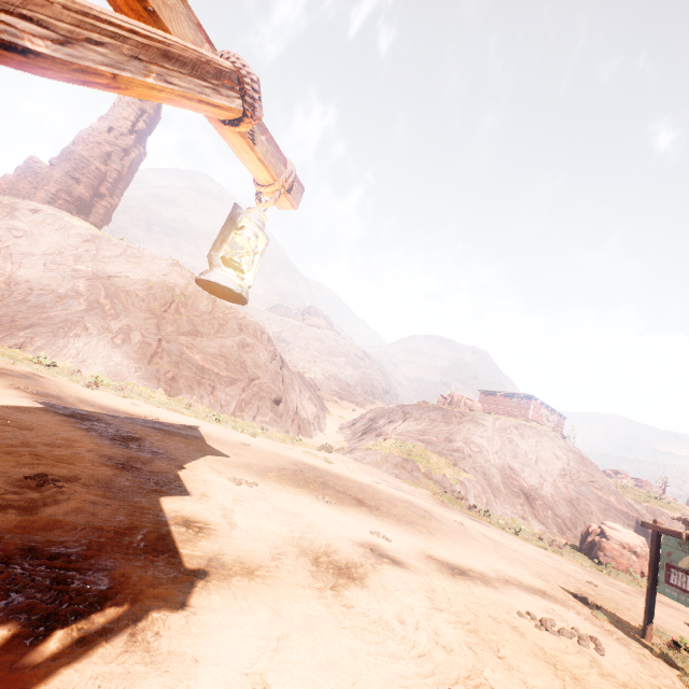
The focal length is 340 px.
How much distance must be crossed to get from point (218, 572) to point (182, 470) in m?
4.43

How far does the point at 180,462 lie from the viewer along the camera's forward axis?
8.62 m

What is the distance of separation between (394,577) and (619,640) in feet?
16.1

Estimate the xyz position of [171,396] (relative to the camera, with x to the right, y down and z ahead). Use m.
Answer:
(-11.78, 3.56, 23.48)

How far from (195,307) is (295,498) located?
2795 centimetres

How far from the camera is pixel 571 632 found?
577 cm

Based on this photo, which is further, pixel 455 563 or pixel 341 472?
pixel 341 472

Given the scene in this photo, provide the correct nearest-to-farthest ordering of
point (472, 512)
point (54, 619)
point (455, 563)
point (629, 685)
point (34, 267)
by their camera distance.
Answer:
point (54, 619) < point (629, 685) < point (455, 563) < point (472, 512) < point (34, 267)

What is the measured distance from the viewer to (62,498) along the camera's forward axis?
14.9ft

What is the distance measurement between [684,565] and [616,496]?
26.2 m

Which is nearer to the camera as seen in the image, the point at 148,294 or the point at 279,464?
the point at 279,464

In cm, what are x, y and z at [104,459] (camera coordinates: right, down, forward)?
(-473, 226, 680)

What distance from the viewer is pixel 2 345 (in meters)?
19.8

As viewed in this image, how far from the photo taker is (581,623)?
6.58m

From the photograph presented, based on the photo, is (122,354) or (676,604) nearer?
(676,604)

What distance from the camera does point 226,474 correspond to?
29.5 feet

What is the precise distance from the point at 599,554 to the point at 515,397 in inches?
1311

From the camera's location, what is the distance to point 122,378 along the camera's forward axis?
22359 mm

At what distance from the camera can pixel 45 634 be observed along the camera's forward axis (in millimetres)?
2432

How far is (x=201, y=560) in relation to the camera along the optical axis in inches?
165

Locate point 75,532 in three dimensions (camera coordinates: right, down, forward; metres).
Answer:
(-3.00, 2.09, 3.84)

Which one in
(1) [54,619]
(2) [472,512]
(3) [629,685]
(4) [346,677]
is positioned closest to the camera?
(1) [54,619]

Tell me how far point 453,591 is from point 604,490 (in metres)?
29.2
